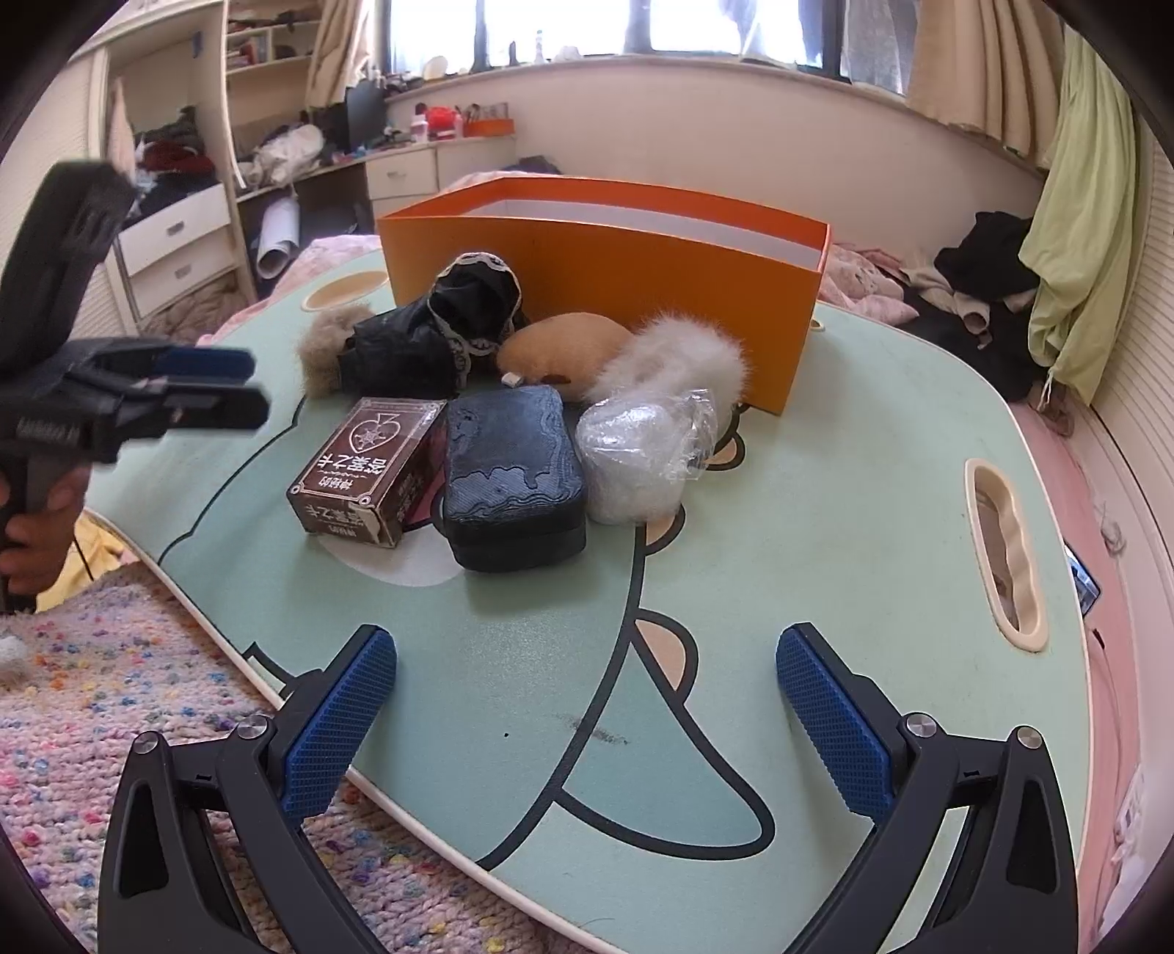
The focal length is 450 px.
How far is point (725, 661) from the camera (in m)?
0.112
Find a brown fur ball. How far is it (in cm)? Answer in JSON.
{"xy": [323, 349], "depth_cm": 18.1}
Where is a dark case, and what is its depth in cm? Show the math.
Location: (514, 478)
Edge pixels: (443, 478), (583, 478)
Apparent size = 583 - 443 = 140 px
True size ≈ 3.8 cm
Distance from the camera = focal length × true size / apparent size = 450 × 3.8 / 140 = 12.2 cm
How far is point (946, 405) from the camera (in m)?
0.200
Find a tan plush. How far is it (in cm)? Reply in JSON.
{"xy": [562, 349], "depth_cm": 16.1}
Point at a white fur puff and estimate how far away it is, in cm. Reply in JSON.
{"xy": [676, 360], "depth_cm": 14.1}
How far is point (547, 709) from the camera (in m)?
0.104
